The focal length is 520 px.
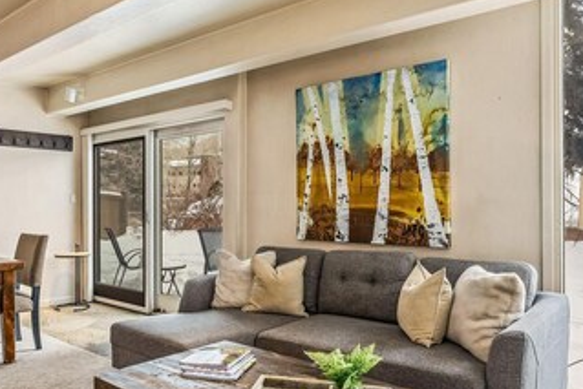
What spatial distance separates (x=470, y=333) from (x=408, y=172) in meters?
1.27

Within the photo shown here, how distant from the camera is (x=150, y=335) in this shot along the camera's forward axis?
296cm

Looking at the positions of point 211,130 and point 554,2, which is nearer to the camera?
point 554,2

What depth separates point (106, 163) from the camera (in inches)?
241

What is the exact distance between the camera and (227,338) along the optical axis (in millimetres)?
2985

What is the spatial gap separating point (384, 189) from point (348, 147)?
16.5 inches

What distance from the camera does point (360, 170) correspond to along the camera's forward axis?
378cm

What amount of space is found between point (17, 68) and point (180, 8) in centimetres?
150

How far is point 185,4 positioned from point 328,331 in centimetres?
228

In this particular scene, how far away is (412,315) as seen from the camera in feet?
9.37

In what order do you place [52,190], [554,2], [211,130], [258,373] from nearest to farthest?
[258,373] < [554,2] < [211,130] < [52,190]

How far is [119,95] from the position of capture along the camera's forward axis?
4.97 m

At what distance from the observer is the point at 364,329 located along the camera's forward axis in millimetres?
3036

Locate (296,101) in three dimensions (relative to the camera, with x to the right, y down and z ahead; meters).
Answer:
(0.02, -0.73, 4.18)

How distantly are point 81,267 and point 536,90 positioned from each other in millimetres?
5126

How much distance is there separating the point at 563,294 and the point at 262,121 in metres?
2.53

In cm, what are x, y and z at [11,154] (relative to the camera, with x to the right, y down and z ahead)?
(-315, -45, 559)

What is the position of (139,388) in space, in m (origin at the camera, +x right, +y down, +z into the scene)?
(-0.60, 0.76, 1.98)

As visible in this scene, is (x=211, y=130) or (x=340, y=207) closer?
(x=340, y=207)

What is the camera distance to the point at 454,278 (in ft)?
10.2

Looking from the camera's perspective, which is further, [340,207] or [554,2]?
[340,207]

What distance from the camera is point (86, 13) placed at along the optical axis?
297 cm

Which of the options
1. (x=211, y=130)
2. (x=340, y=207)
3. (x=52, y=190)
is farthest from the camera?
(x=52, y=190)
